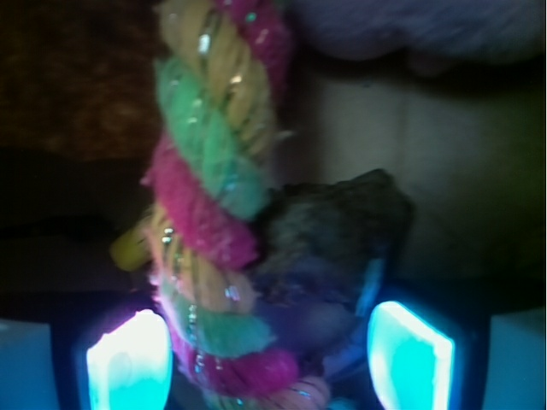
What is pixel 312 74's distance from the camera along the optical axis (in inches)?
2.82

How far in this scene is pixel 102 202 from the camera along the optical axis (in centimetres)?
10.5

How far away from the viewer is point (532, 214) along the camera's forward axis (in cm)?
5.1

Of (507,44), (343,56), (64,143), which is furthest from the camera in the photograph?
(64,143)

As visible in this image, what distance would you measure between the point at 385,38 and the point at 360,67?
1.9 cm

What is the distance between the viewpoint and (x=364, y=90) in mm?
66

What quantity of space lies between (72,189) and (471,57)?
12.1 centimetres

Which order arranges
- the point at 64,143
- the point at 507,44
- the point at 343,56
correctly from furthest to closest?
the point at 64,143 → the point at 343,56 → the point at 507,44

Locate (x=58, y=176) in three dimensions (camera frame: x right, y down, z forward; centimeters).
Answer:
(-7.2, -1.2, 9.7)

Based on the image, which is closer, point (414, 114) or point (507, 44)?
point (507, 44)

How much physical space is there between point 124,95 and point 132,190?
3.4 cm

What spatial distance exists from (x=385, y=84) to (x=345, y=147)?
17 mm

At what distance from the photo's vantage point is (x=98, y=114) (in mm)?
88

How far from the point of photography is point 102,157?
0.099 meters

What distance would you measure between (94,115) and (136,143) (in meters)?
0.016

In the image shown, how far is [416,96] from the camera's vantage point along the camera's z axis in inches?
2.41

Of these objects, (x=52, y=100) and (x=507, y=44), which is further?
(x=52, y=100)

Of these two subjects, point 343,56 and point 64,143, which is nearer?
point 343,56

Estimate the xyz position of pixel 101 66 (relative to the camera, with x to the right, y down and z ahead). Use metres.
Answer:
(-0.046, -0.041, 0.078)

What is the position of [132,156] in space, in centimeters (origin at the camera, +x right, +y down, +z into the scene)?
(-4.7, -1.9, 10.3)

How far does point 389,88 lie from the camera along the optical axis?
6.4 cm

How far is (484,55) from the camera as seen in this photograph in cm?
4.2

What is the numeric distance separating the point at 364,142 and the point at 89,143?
0.289 feet
